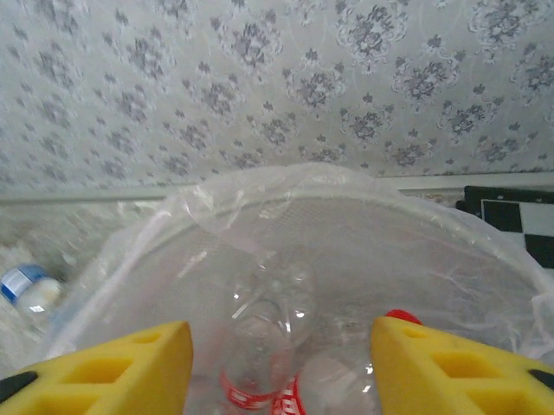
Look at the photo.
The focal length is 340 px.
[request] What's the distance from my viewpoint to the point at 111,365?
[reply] 7.2 centimetres
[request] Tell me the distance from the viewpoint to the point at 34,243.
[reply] 56.2 centimetres
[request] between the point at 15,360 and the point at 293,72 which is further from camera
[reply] the point at 15,360
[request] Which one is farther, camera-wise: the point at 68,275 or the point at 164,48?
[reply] the point at 68,275
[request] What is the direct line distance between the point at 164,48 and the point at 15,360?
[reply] 47.1 centimetres
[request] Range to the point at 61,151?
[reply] 52.4 centimetres
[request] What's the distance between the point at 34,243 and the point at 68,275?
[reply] 10.6 centimetres
